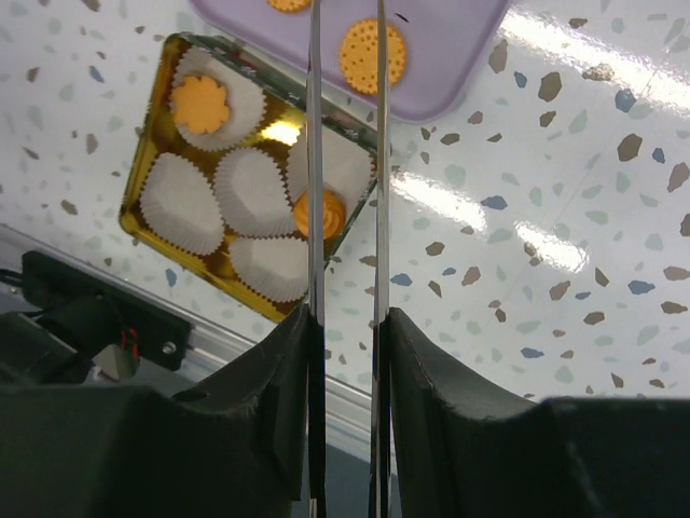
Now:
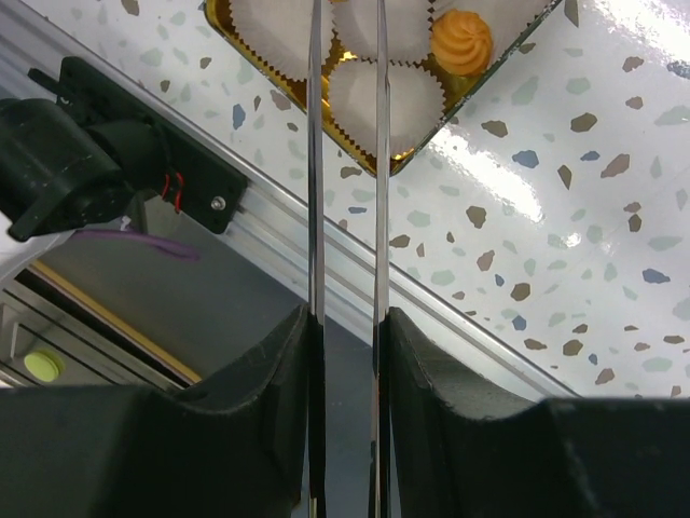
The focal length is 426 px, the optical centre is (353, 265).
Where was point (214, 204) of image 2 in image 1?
[165, 349]
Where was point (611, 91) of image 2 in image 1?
[448, 224]
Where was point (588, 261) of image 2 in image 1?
[476, 348]
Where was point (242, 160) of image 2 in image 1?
[182, 309]
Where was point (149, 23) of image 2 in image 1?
[87, 219]
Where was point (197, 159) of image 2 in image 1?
[145, 315]
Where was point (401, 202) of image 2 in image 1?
hidden
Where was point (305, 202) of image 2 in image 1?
[240, 334]
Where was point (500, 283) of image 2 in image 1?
hidden
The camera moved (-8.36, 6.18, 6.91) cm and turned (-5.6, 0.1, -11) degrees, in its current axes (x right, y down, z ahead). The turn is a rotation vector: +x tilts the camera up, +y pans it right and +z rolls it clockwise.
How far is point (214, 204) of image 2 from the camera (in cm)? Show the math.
Match in image 1: (165, 349)
Lens distortion: small
With the camera's turn undone = (165, 349) rotated by (5.6, -0.1, 11) degrees = (158, 270)
Disparity in y = 270 − 204 = 66 px
Pixels from centre = 270 − 265 = 5 px
Depth = (focal length × move down − pixels from centre × move ahead) / disparity = (426 × 6.18 − 5 × 6.91) / 66 = (2632.68 − 34.55) / 66 = 2598.13 / 66 = 39.4 cm
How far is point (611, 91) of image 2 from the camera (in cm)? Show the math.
Match in image 1: (448, 224)
Lens distortion: small
With the camera's turn undone = (448, 224) rotated by (5.6, -0.1, 11) degrees = (459, 201)
Disparity in x = 459 − 611 = -152 px
Pixels from centre = 459 − 353 = 106 px
Depth = (focal length × move right − pixels from centre × move ahead) / disparity = (426 × (-8.36) − 106 × 6.91) / (-152) = (-3561.36 − 732.46) / (-152) = -4293.82 / (-152) = 28.2 cm
